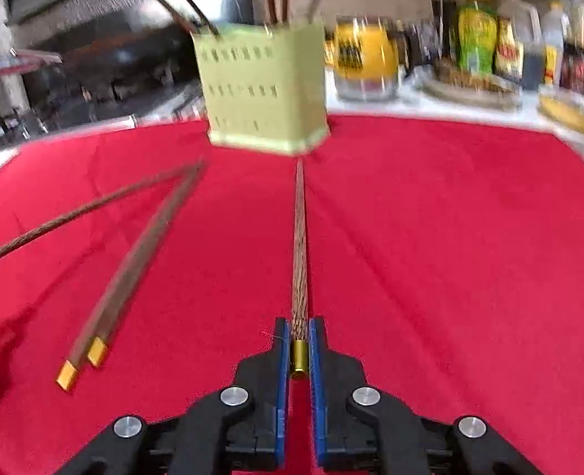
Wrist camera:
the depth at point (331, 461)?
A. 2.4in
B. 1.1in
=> A. 2.4in
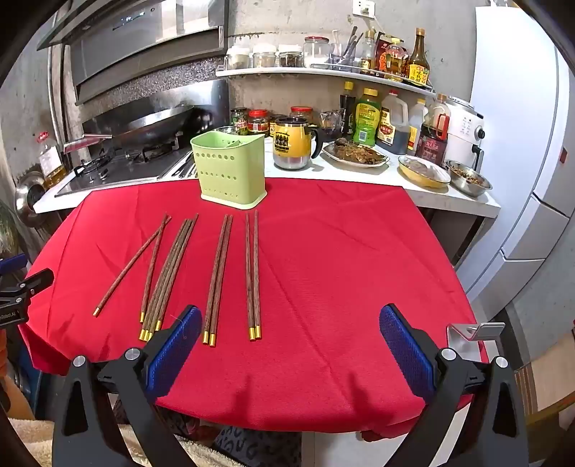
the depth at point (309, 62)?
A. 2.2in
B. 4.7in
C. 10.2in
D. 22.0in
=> D. 22.0in
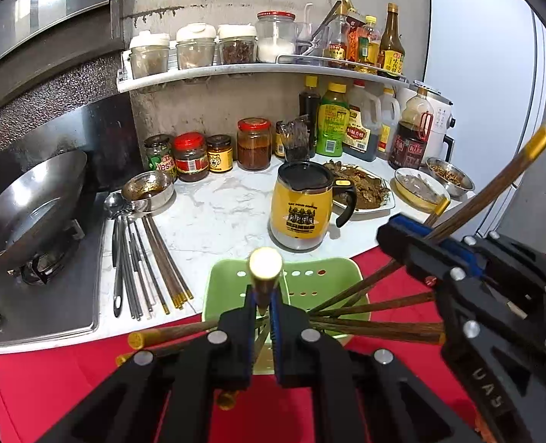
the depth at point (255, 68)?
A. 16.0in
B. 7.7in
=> A. 16.0in
